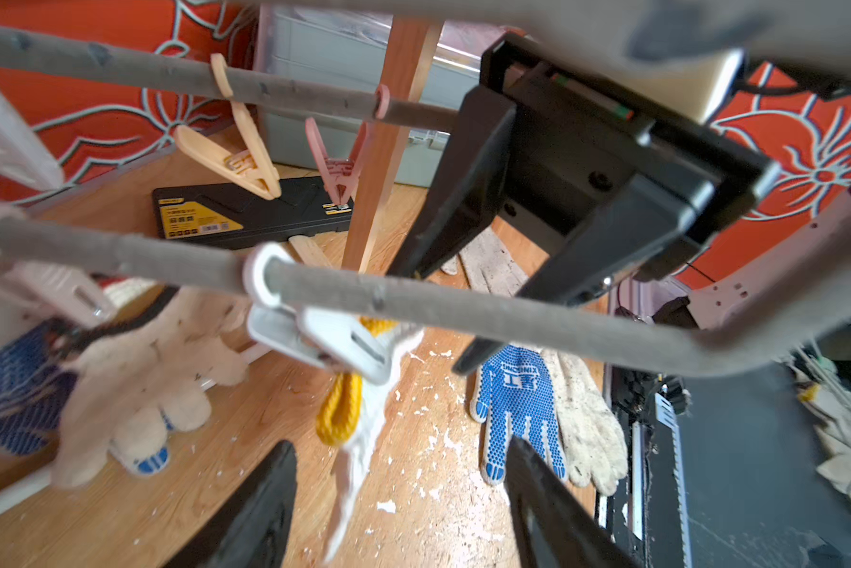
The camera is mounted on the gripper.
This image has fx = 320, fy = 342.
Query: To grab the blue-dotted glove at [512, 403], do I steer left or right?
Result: Right
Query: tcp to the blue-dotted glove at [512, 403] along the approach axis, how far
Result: 23.6 centimeters
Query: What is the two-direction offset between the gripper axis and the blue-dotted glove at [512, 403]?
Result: Right 14.8 centimeters; down 24.1 centimeters
